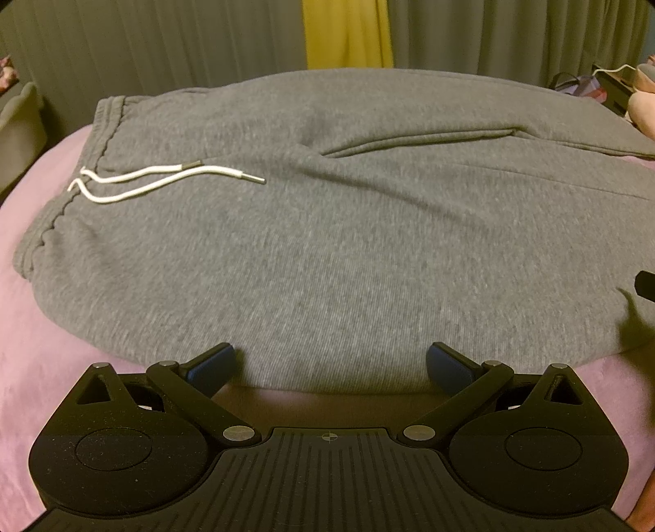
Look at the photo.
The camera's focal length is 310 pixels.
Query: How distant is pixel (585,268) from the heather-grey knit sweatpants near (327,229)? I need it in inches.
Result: About 7.4 inches apart.
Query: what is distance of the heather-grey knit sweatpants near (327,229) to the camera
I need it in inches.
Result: Around 7.6 inches.
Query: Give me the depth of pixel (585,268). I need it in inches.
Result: Around 6.3 inches.
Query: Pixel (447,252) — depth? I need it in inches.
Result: Roughly 7.0 inches from the viewpoint.
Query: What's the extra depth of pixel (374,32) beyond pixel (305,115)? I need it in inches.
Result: 19.3 inches, approximately.
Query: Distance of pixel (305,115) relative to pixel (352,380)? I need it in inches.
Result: approx 9.4 inches
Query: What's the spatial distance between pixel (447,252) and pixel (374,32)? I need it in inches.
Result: I get 37.9 inches.
